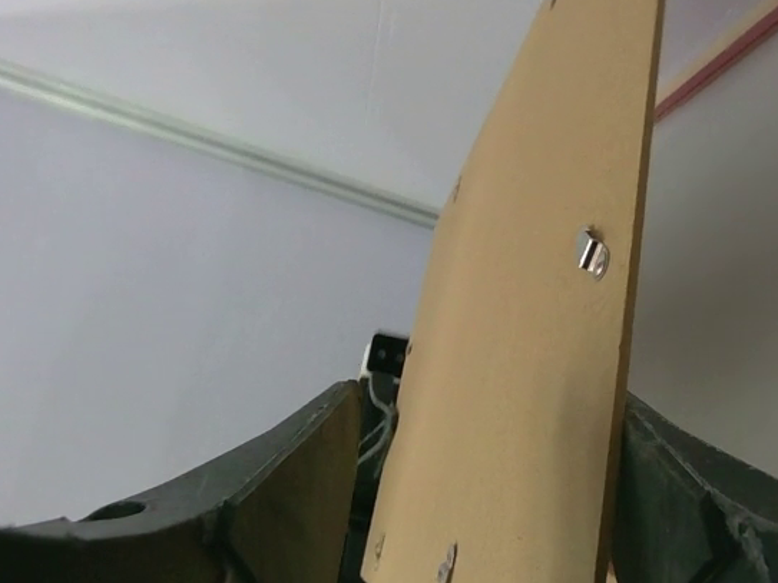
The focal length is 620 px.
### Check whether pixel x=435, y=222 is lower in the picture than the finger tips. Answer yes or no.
no

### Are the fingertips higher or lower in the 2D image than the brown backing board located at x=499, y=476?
higher

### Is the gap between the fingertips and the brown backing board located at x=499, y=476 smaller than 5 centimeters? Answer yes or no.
yes

